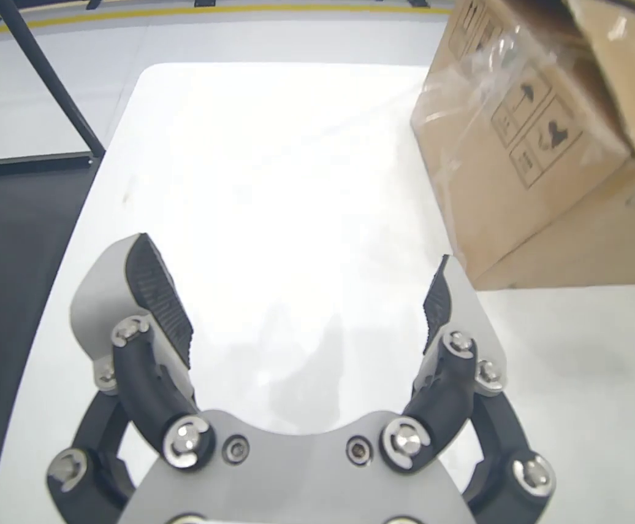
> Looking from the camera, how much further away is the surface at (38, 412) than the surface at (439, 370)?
0.114 m
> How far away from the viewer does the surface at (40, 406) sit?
0.197 m
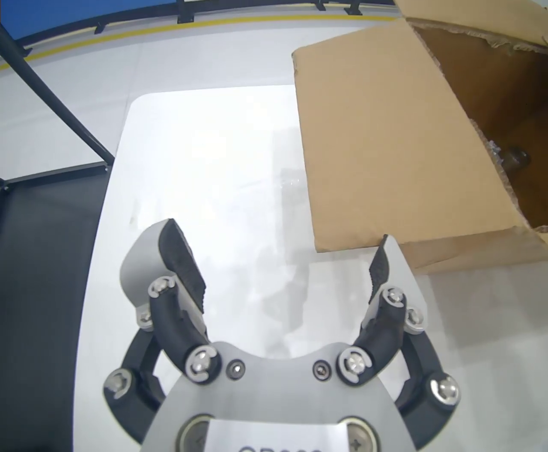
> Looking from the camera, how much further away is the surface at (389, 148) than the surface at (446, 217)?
0.021 m
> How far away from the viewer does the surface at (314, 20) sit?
1.614 m
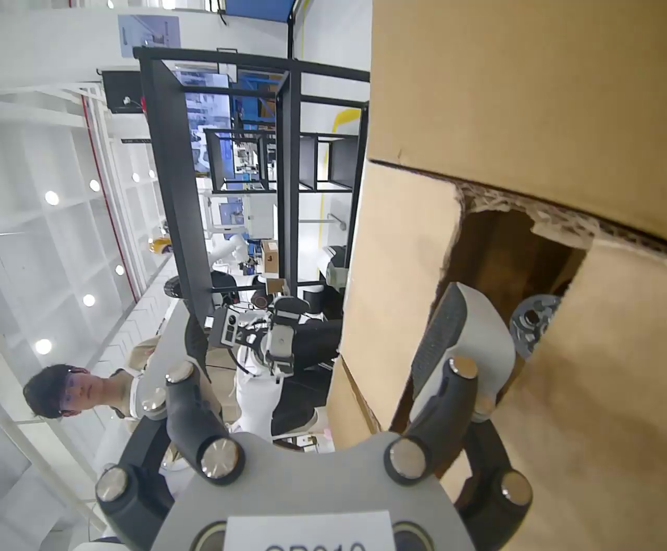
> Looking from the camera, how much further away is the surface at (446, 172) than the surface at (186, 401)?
0.049 m
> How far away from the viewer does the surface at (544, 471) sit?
0.081 m
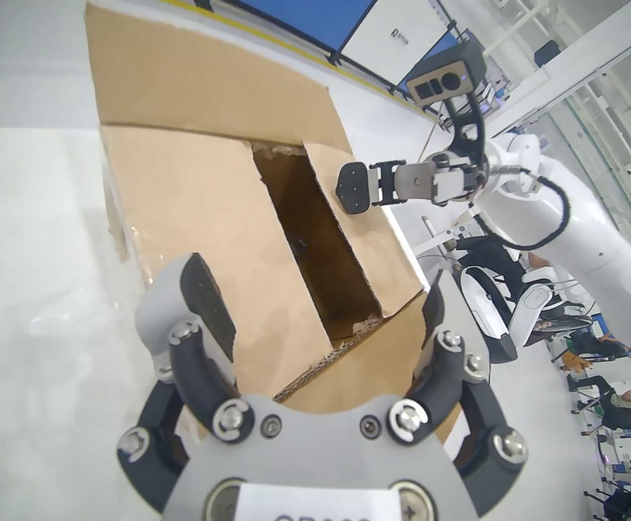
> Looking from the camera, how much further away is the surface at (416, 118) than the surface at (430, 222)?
1.319 m
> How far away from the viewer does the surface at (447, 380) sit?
0.070 m
